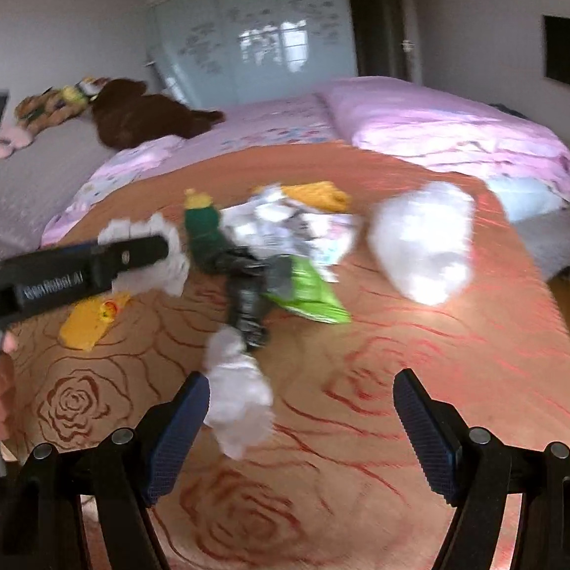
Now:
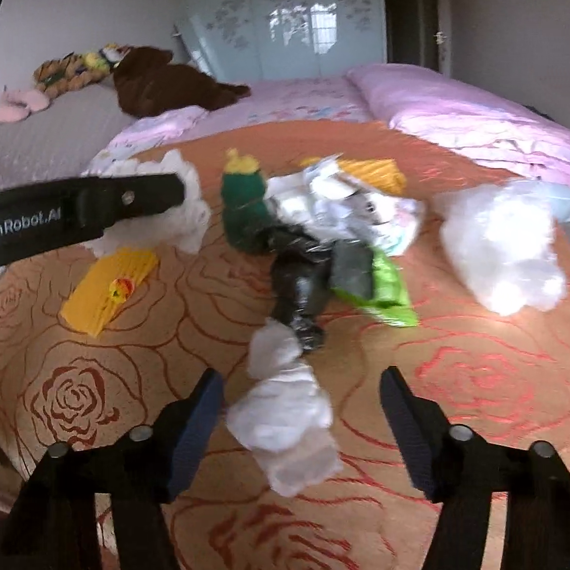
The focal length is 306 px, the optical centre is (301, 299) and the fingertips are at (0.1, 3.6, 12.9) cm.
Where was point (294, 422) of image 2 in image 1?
[236, 398]
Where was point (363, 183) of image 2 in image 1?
[303, 205]
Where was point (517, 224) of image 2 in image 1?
[432, 224]
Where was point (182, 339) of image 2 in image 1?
[159, 347]
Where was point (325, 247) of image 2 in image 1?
[262, 262]
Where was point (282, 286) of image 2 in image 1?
[230, 297]
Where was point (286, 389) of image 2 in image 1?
[231, 374]
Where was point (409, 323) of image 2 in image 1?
[340, 319]
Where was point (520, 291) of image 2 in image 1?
[435, 282]
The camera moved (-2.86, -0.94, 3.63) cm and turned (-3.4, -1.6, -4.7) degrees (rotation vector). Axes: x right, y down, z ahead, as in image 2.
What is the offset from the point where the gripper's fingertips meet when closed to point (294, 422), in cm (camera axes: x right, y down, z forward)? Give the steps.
In image 1: (236, 398)
Lens distortion: too large to triangulate
Estimated depth ~ 11.2 cm
Right of the camera ~ -0.3 cm
Down from the camera ~ 4.8 cm
From the fingertips = (right, down, depth) - fingertips = (-0.3, 4.8, 11.2) - (0.1, 3.6, 12.9) = (-0.4, 1.2, -1.7) cm
Would closing now pinch that exact spot? yes
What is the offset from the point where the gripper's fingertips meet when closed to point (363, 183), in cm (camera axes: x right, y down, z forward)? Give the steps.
In image 1: (303, 205)
Lens distortion: too large to triangulate
Estimated depth ~ 20.1 cm
Right of the camera ~ 4.3 cm
Down from the camera ~ -8.1 cm
From the fingertips = (right, down, depth) - fingertips = (4.3, -8.1, 20.1) - (0.1, 3.6, 12.9) = (4.2, -11.7, 7.2) cm
Would closing now pinch that exact spot? no
